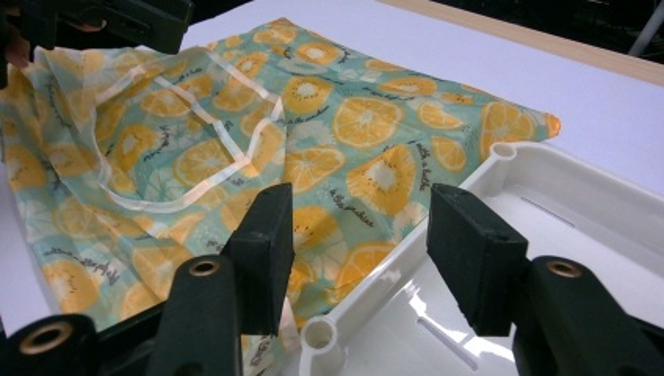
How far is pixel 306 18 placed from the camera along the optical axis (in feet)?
1.50

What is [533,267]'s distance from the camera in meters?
0.07

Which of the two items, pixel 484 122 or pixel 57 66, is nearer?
pixel 484 122

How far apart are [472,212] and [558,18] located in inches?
71.37

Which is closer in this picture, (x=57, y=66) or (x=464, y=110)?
(x=464, y=110)

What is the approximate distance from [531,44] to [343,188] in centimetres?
37.2

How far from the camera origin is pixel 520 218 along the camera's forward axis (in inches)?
8.78

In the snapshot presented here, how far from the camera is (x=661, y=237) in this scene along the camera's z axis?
19.4cm

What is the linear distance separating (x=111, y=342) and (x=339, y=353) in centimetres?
11.5

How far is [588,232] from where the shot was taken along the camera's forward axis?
0.706ft

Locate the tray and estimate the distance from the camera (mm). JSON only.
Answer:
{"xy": [539, 162], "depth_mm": 223}

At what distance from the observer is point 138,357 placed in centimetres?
6.2

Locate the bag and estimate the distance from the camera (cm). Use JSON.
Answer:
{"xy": [368, 118], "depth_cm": 23.4}

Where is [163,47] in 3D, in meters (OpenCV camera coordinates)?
(-0.107, -0.089, 0.216)

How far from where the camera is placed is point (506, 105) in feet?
0.81

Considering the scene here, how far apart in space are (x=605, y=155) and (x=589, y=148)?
1.2cm

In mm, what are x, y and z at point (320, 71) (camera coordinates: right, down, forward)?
(-10, -107, 314)

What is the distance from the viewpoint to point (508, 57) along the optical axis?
14.40 inches

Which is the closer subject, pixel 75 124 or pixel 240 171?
pixel 240 171
